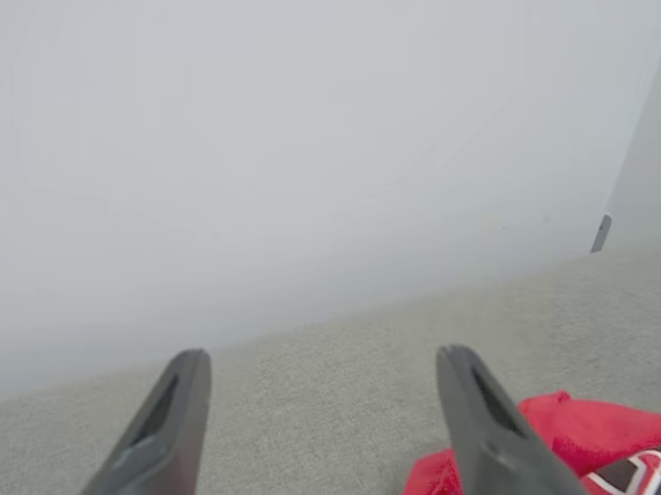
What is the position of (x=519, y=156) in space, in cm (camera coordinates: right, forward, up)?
(19.5, 59.3, 9.3)

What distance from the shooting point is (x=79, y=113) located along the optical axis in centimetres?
40.3

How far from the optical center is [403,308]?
45.6 cm

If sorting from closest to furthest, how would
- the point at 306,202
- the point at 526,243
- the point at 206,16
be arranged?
the point at 206,16
the point at 306,202
the point at 526,243

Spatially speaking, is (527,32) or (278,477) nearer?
(278,477)

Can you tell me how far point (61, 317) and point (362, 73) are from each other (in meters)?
0.322

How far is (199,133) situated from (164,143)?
2.8cm

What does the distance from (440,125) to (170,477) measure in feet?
1.617

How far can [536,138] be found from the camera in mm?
590

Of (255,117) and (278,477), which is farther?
(255,117)

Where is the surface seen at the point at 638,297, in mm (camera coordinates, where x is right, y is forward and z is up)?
(256, 470, -42)

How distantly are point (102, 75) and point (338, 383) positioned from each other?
26.7 centimetres

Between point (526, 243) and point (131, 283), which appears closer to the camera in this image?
point (131, 283)

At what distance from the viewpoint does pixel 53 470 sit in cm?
32.1

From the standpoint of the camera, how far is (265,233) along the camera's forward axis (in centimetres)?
51.2

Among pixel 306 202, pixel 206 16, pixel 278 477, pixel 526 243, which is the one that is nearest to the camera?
pixel 278 477

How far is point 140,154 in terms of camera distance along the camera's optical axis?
43.4 cm

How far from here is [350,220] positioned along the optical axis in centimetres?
54.3

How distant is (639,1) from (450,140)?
0.234m

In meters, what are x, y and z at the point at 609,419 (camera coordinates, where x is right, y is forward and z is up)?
(0.130, 0.260, -0.080)

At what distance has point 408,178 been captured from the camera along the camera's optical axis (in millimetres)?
548

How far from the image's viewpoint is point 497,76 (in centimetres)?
53.4

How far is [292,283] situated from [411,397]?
0.214 meters
